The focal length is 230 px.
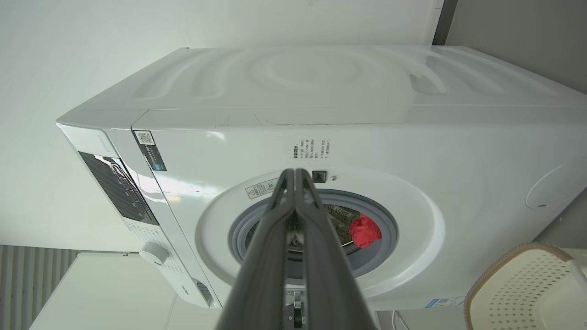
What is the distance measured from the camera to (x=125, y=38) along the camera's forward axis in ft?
2.52

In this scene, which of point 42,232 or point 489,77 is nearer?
point 489,77

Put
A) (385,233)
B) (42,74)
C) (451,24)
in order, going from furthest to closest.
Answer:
1. (42,74)
2. (451,24)
3. (385,233)

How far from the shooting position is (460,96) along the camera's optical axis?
1.167 feet

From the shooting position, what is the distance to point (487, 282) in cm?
42.7

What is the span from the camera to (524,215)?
0.39 metres

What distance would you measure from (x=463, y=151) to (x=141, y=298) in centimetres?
162.4

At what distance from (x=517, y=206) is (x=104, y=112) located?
670mm

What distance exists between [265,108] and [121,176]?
242 millimetres

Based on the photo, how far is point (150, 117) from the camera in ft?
0.97

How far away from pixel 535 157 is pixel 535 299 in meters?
0.35

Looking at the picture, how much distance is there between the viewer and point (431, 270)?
1.627ft

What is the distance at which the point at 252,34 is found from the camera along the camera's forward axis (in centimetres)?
76.7

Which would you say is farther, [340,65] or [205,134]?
[340,65]

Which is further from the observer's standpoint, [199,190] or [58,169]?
[58,169]

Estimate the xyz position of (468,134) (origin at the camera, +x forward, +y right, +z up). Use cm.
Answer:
(28.8, 22.7, 3.4)

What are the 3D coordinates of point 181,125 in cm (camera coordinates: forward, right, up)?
(27.9, -13.8, 4.4)

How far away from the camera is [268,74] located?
45.2cm

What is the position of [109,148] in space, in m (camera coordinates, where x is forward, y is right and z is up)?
(0.301, -0.248, 0.017)

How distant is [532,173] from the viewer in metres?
0.33

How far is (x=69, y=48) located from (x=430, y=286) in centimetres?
137.8

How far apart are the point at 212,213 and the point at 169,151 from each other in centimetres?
14.4

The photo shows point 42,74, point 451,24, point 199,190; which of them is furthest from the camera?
point 42,74
